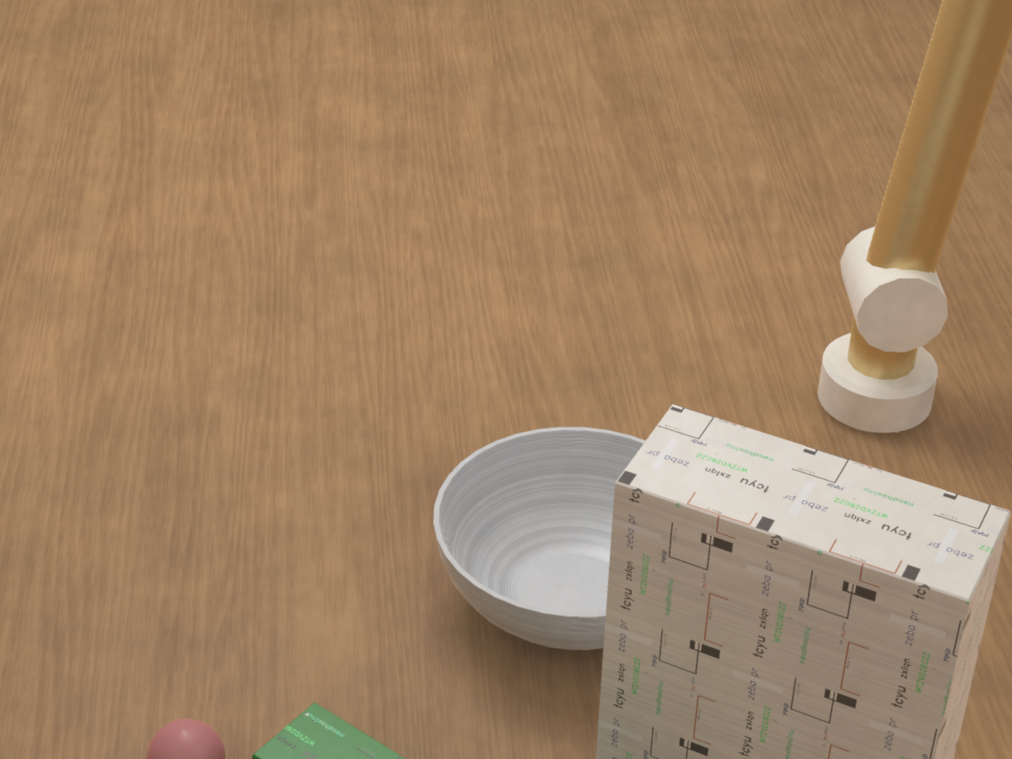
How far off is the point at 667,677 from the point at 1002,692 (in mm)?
254

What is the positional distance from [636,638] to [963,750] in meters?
0.23

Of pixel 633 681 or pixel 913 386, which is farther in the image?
pixel 913 386

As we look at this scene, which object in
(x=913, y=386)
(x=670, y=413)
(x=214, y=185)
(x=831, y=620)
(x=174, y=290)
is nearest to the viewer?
(x=831, y=620)

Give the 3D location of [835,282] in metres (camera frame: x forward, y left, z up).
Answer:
(1.388, -0.237, 0.070)

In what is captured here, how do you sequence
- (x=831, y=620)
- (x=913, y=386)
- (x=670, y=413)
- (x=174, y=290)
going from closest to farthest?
(x=831, y=620) < (x=670, y=413) < (x=913, y=386) < (x=174, y=290)

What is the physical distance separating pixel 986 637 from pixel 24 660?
541mm

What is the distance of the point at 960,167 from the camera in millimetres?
1147

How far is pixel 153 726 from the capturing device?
3.392ft

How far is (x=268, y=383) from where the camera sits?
127.9 cm

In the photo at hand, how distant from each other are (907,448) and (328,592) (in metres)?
0.39

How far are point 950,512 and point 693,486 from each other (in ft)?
0.37

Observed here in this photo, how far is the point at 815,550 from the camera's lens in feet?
2.70

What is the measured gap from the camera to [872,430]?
124.2 centimetres

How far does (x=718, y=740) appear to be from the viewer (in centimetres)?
91.6

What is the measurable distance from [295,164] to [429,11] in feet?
0.94

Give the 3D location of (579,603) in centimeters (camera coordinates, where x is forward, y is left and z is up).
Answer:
(111.0, -4.2, -12.9)

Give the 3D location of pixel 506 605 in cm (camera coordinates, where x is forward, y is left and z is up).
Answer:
(103.0, 0.0, -12.1)

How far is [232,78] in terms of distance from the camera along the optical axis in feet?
5.29

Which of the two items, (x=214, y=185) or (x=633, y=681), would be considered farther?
(x=214, y=185)

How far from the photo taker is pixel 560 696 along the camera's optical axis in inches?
41.63

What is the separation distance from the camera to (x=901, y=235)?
1.18 meters

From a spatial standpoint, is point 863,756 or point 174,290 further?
point 174,290
